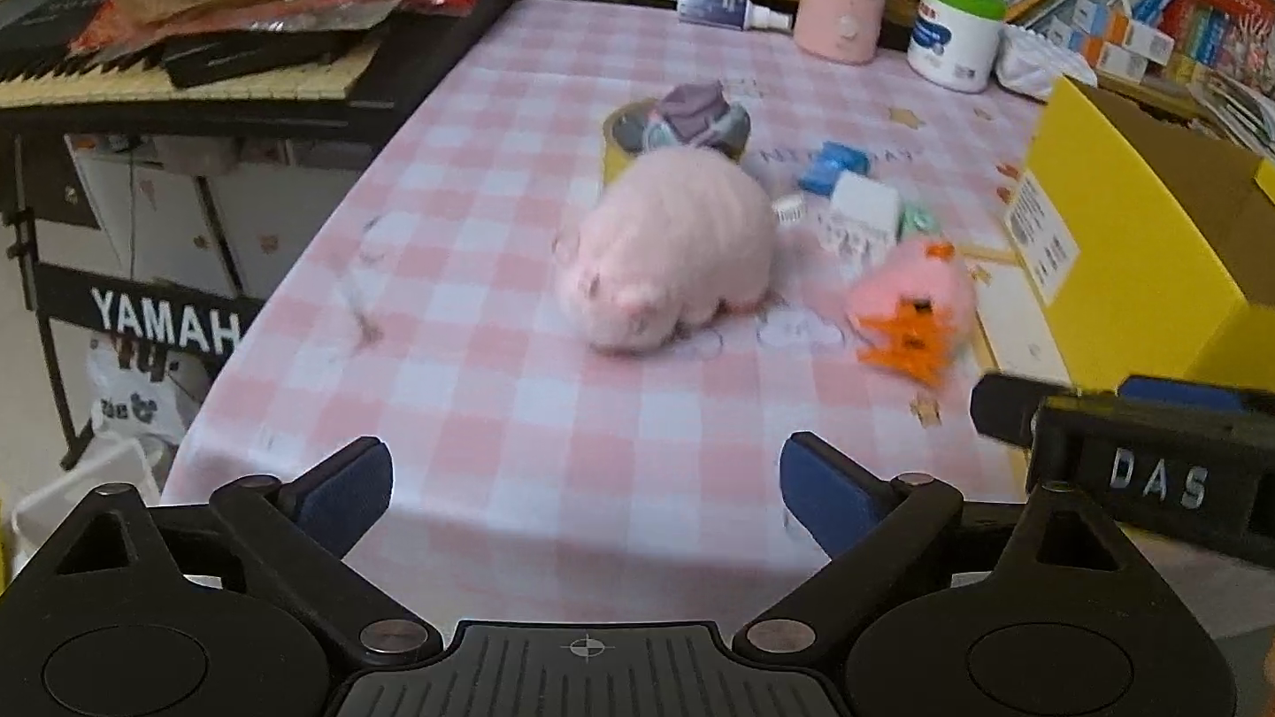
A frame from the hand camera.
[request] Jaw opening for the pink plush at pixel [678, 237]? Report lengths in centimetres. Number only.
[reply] 10.0
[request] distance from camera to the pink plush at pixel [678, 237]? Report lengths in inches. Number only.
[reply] 10.0
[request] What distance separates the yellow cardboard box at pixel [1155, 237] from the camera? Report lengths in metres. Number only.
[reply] 0.221
